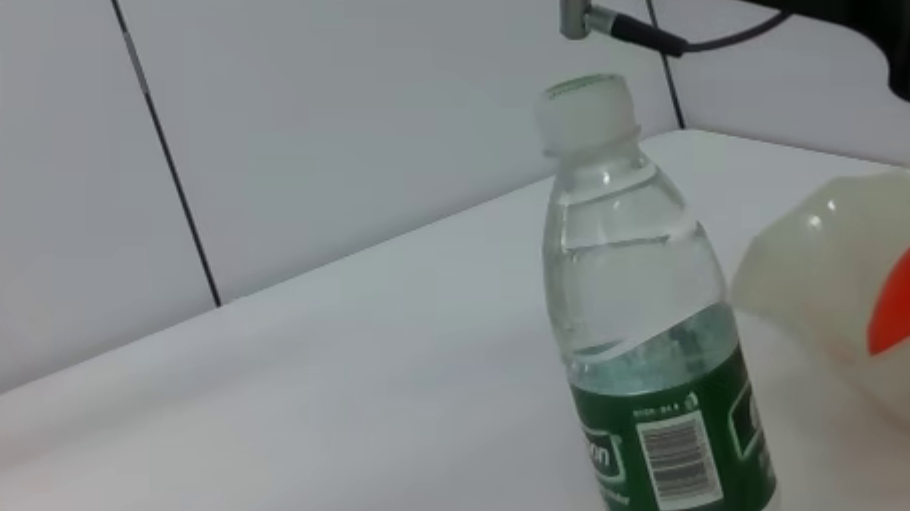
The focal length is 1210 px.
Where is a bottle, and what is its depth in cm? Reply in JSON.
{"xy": [634, 285], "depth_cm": 39.1}
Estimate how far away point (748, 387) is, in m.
0.407
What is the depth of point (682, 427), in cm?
39.0
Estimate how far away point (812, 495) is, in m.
0.454
